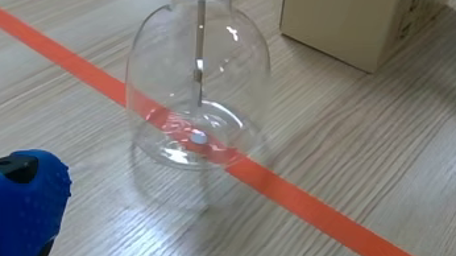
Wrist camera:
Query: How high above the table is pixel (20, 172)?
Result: 0.181 metres
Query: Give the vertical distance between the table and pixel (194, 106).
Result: 0.059 metres
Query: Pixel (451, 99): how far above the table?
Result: 0.000 metres
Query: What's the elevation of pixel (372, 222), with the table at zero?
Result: 0.000 metres
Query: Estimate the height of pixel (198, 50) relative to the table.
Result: 0.089 metres
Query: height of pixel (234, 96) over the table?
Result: 0.061 metres
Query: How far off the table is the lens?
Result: 0.251 metres
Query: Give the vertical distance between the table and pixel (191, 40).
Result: 0.093 metres
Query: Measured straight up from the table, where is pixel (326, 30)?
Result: 0.026 metres
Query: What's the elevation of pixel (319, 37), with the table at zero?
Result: 0.017 metres
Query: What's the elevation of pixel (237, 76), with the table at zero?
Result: 0.072 metres
